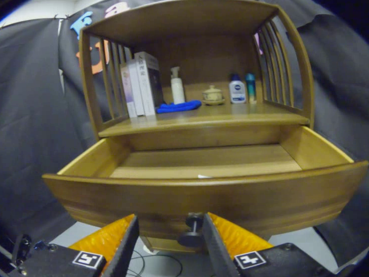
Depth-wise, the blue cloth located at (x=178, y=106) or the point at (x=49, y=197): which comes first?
the blue cloth located at (x=178, y=106)
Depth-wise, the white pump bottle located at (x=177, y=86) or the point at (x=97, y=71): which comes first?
the white pump bottle located at (x=177, y=86)
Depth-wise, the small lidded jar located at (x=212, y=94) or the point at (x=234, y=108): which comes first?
the point at (x=234, y=108)
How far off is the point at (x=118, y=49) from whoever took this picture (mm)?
It's 465 millimetres away.
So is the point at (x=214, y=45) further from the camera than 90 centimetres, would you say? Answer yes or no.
No
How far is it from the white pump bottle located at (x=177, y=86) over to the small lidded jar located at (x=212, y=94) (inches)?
Somewhere around 5.5 inches.
